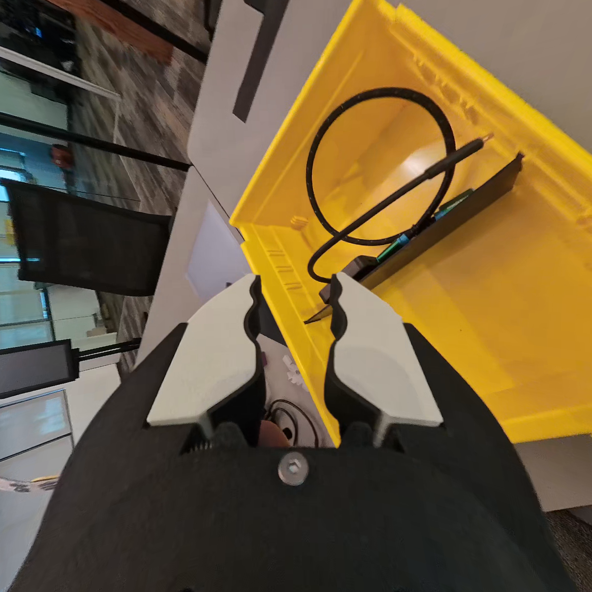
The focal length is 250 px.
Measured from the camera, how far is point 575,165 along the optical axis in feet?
0.348

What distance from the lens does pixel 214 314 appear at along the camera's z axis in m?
0.096

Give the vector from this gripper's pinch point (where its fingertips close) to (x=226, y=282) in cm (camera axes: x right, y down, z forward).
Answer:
(-14.5, -1.8, 37.2)

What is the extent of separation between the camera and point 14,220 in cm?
77.4

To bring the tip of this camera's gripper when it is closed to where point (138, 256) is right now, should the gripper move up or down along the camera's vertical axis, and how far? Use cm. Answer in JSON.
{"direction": "up", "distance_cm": 14.6}

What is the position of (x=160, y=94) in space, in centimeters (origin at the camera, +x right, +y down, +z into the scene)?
(-122.3, -181.7, 223.6)

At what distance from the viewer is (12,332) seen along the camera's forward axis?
4.031 meters

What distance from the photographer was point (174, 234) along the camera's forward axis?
0.666 meters

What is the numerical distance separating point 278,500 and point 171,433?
30 millimetres

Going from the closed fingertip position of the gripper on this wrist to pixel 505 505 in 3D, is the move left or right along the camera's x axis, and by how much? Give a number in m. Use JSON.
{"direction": "right", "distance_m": 0.040}

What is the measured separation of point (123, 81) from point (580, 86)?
4226 millimetres

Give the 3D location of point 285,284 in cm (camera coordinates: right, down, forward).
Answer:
(-1.1, -1.2, 27.1)

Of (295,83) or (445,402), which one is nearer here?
(445,402)

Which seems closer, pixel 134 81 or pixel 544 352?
pixel 544 352

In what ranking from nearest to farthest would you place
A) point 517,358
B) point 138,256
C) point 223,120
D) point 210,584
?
point 210,584 < point 517,358 < point 223,120 < point 138,256

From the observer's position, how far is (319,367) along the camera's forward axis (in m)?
0.238

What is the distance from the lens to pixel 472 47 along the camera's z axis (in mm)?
202

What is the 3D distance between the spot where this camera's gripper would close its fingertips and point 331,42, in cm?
17.4

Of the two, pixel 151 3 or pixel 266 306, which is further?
pixel 151 3

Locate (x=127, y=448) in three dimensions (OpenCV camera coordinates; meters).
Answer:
(-0.038, 0.034, 0.056)

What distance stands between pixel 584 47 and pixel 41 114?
22.208 feet

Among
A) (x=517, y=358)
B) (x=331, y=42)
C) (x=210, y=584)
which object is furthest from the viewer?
(x=517, y=358)

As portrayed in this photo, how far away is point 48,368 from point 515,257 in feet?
5.424

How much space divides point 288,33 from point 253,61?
0.249 ft

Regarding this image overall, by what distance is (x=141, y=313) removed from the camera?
3.345 meters

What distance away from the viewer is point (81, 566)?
0.038 metres

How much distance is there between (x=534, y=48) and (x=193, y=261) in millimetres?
605
